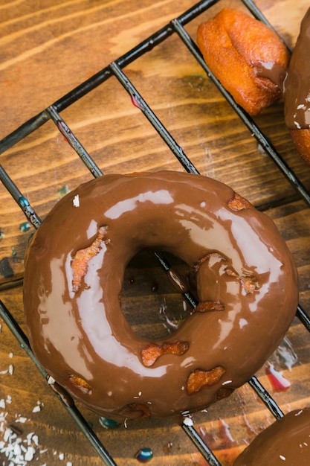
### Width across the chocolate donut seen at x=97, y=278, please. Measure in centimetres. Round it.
9 cm

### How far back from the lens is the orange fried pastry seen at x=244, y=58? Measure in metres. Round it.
Depth: 0.35 m.

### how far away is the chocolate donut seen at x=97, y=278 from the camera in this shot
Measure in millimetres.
Around 329 mm.

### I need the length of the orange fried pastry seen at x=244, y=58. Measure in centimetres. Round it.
It's about 4 cm long.

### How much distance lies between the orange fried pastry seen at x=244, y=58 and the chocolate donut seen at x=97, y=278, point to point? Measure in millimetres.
92 mm or so.

